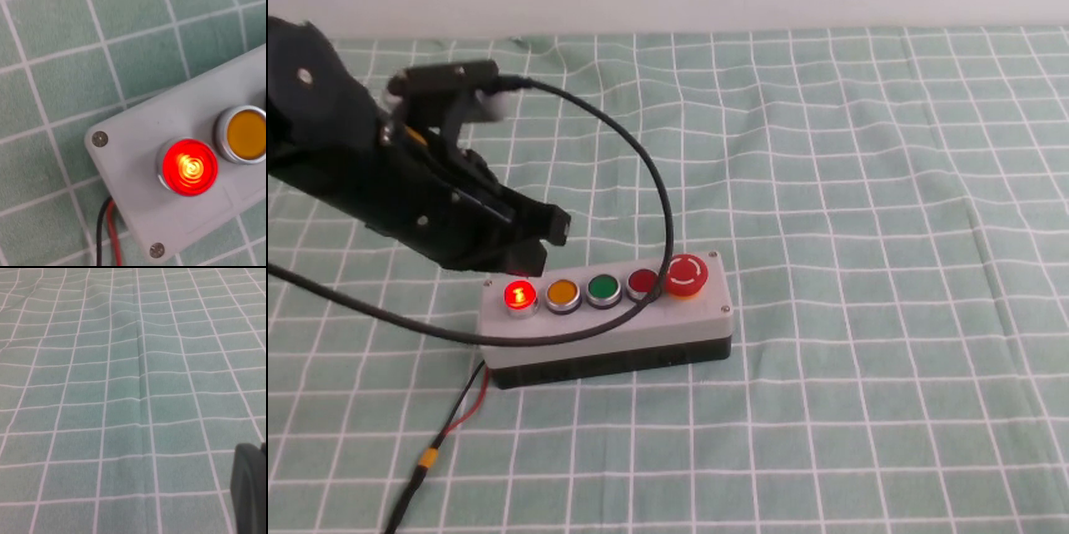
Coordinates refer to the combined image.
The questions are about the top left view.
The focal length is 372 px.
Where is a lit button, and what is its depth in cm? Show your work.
Location: (188, 167)
Opposite edges: (163, 157), (216, 178)
Apparent span = √((216 - 163)² + (178 - 157)²) = 57 px
Real span ≈ 2.5 cm
Depth = focal length × real span / apparent span = 372 × 2.5 / 57 = 16.3 cm
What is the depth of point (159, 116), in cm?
17.1
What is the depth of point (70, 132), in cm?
22.0
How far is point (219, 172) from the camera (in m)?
0.176
